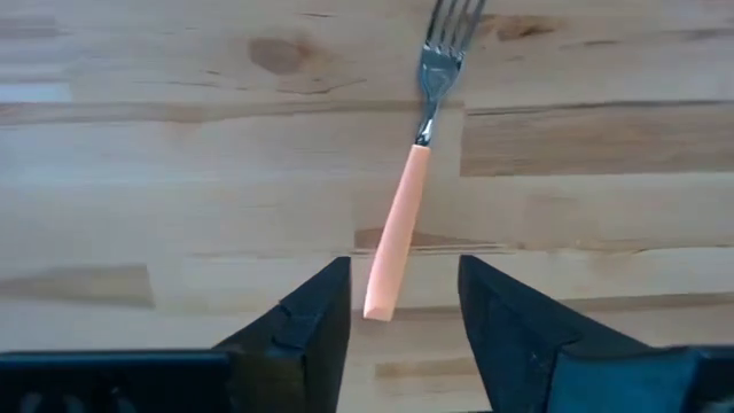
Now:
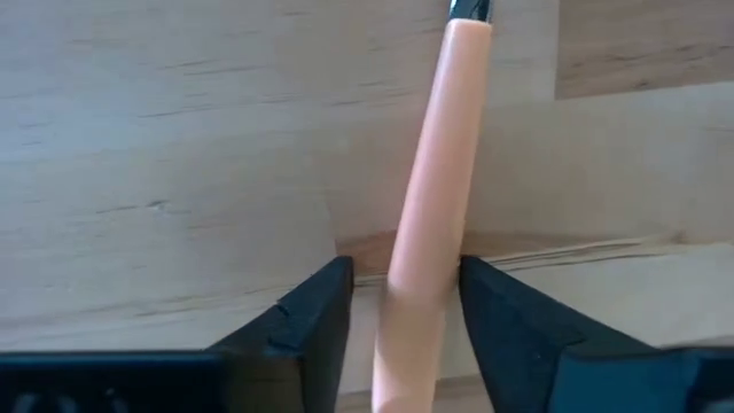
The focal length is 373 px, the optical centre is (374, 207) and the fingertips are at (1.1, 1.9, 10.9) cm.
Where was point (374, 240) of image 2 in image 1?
[373, 230]
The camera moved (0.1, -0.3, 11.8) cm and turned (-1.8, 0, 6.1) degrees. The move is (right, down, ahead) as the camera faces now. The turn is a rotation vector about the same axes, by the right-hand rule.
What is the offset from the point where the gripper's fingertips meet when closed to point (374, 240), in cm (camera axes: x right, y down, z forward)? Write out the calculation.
In image 1: (373, 230)
Lens distortion: small, but there's too little parallax to triangulate reliably
Depth ≈ 9.8 cm
Right of the camera = (x − centre x) × depth / focal length = (374 − 374) × 9.8 / 373 = 0.0 cm
Down from the camera = (y − centre y) × depth / focal length = (240 − 207) × 9.8 / 373 = 0.9 cm
Offset = (right, down, depth) − fingertips = (0.0, 0.9, 9.8) − (1.1, 1.9, 10.9) = (-1.1, -1.0, -1.1) cm
Between the fingers? maybe
